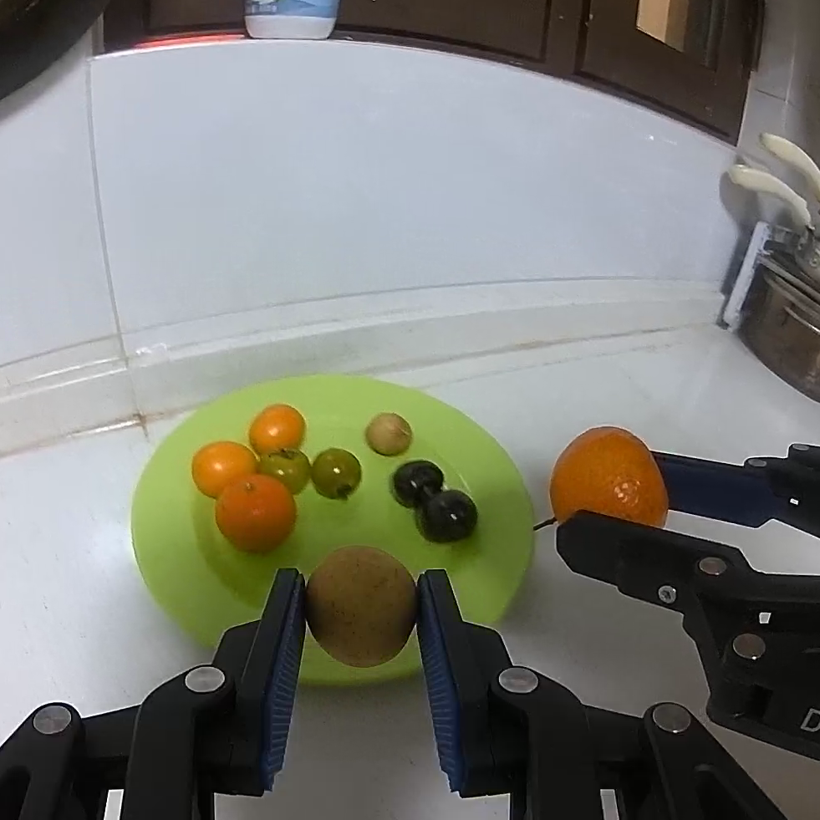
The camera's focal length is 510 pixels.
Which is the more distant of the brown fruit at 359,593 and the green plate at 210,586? green plate
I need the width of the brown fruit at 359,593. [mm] 25
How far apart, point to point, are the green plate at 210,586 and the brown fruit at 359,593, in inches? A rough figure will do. 6
